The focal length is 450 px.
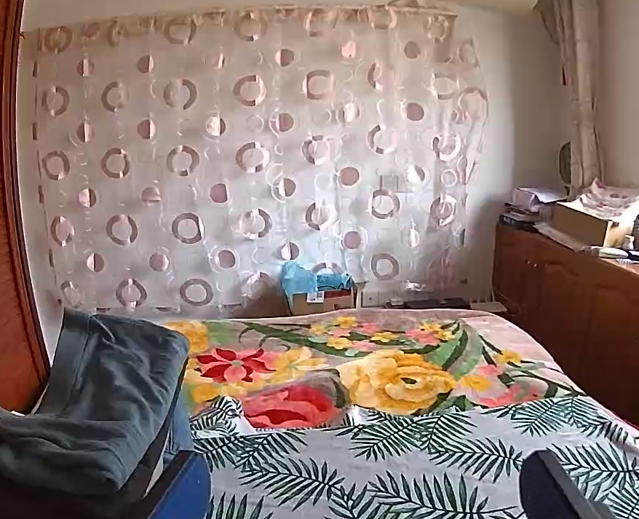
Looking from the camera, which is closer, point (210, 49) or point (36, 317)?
point (36, 317)

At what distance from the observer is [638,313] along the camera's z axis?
1.376 m

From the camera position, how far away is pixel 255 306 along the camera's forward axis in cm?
220.3

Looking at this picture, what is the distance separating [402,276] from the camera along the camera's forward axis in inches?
89.59

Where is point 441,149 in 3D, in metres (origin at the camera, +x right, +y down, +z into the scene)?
(0.593, -0.567, 2.170)

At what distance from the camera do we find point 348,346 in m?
1.305

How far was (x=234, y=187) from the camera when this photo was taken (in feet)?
6.805

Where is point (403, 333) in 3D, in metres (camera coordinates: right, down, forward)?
(0.266, 0.234, 1.403)

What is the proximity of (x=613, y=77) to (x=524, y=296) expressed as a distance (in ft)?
4.134

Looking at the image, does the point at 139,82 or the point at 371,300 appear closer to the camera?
the point at 139,82

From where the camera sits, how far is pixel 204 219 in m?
2.079

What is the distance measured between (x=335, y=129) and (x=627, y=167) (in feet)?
4.685

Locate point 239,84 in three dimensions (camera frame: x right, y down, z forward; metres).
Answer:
(-0.376, -0.823, 1.969)

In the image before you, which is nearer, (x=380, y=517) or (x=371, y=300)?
(x=380, y=517)

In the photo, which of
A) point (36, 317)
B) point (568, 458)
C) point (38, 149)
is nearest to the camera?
point (568, 458)

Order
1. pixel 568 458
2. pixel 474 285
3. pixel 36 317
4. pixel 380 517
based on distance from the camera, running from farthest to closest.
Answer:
pixel 474 285
pixel 36 317
pixel 568 458
pixel 380 517

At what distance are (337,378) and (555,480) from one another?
3.457 ft

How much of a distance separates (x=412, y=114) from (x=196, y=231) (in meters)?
1.167

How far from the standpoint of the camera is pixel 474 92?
2.134 metres

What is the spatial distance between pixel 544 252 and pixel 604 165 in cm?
60.2

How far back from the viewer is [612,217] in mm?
1673

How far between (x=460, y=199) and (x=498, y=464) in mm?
1972

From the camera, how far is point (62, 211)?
6.396 ft
